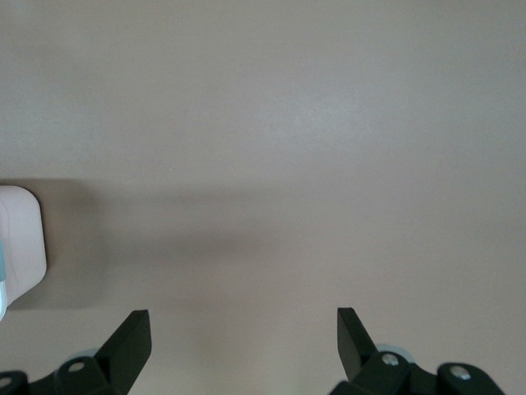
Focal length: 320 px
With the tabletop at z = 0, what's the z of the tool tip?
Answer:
16.6 inches
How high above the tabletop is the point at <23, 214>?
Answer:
2.4 inches
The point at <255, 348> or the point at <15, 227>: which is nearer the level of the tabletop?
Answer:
the point at <255, 348>
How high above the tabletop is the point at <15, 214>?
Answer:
3.2 inches
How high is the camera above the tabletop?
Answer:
22.6 inches
